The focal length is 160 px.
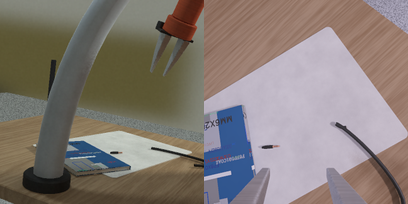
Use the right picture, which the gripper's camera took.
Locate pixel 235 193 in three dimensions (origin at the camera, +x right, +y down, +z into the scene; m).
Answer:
(-0.136, 0.177, 0.303)

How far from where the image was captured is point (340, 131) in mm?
317

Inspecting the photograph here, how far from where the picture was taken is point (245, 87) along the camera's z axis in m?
0.356

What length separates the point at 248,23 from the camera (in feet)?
1.285

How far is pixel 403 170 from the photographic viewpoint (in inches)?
11.64

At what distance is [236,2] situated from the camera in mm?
408

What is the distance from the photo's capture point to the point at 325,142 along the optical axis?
0.315m

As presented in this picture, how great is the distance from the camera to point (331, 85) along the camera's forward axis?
0.337 meters

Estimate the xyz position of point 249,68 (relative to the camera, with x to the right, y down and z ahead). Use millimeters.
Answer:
(-129, -77, 367)

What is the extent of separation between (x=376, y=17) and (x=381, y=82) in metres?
0.145

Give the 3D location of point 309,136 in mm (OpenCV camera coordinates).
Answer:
(7, 68, 321)

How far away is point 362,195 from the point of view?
0.962 ft

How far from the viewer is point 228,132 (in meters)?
0.329
